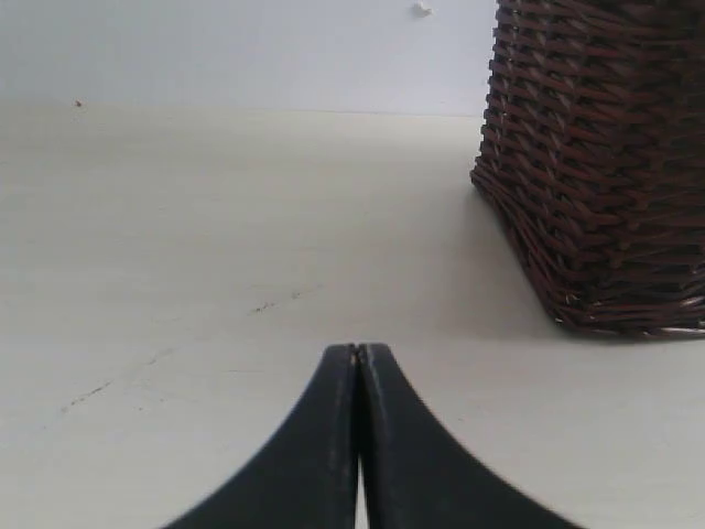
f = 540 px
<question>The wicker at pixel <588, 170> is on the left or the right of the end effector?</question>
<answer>Right</answer>
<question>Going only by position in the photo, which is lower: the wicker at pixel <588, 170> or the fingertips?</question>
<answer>The fingertips</answer>
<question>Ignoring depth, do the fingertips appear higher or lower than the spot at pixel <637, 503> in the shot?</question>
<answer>Higher</answer>
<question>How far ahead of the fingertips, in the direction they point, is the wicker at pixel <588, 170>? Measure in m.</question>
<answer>0.243 m</answer>
